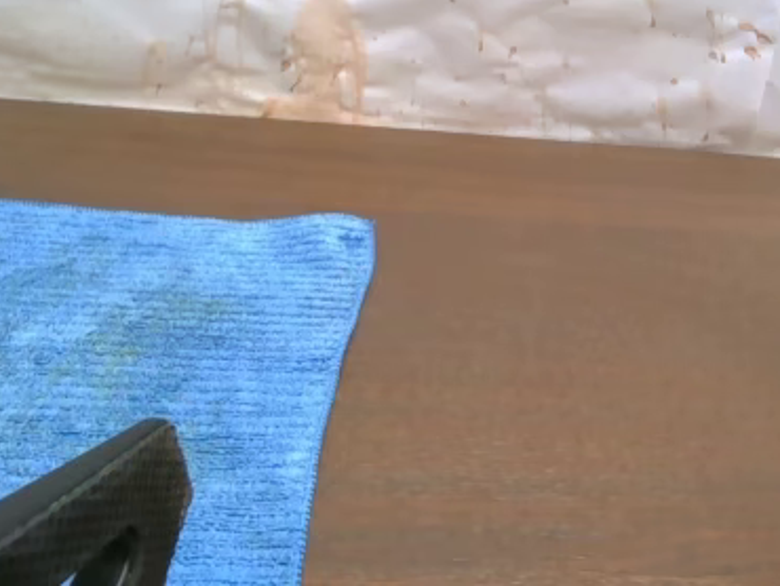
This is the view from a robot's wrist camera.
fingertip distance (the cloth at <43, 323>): 337 millimetres
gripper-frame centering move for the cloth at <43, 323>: 240 millimetres to the left, then 132 millimetres down
